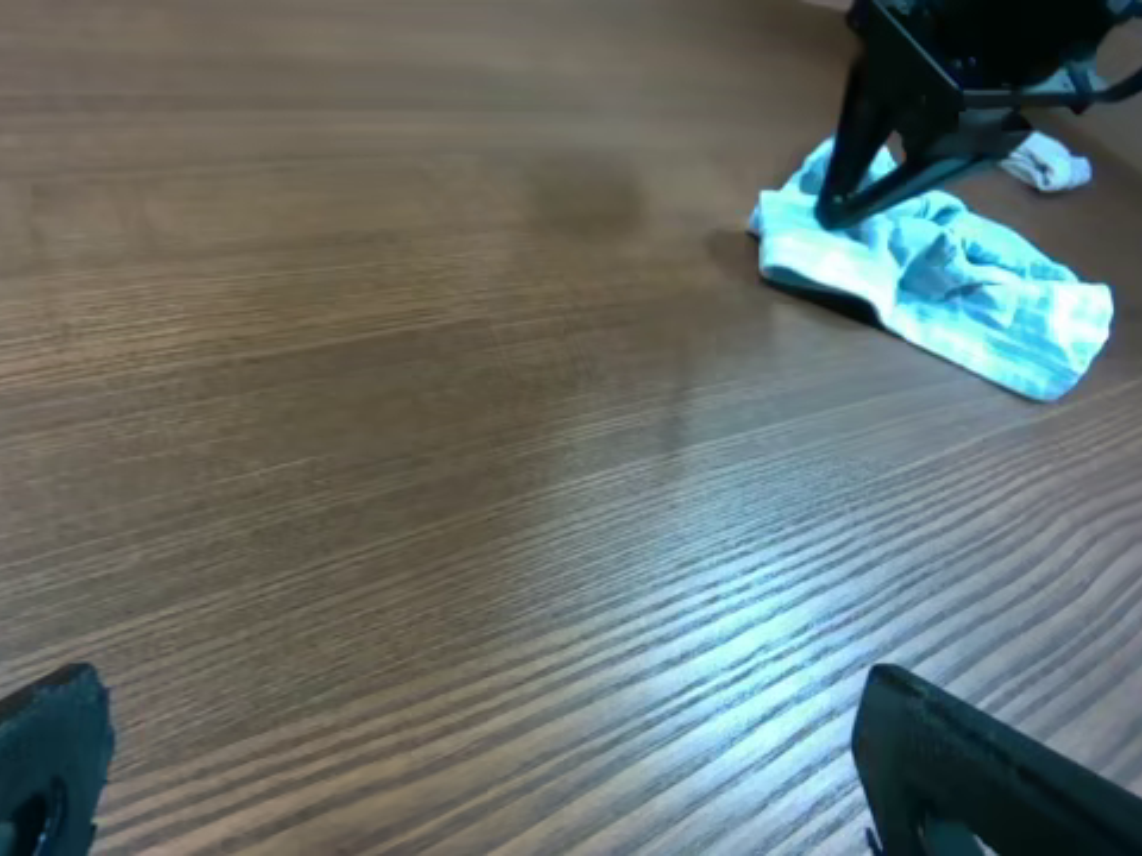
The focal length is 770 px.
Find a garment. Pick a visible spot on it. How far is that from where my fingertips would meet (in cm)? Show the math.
Where the fingertips would meet: at (481, 703), depth ≈ 9.5 cm
Garment: at (967, 293), depth ≈ 40.2 cm
Forward = object depth - fingertip depth = 40.2 - 9.5 = 30.7 cm
Right of the fingertips ≈ 25.2 cm
Down from the fingertips ≈ -10.6 cm
Total distance = √(forward² + right² + down²) = √(30.7² + 25.2² + (-10.6)²) = 41.1 cm
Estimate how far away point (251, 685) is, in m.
0.192
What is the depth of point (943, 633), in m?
0.273
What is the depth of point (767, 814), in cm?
21.0
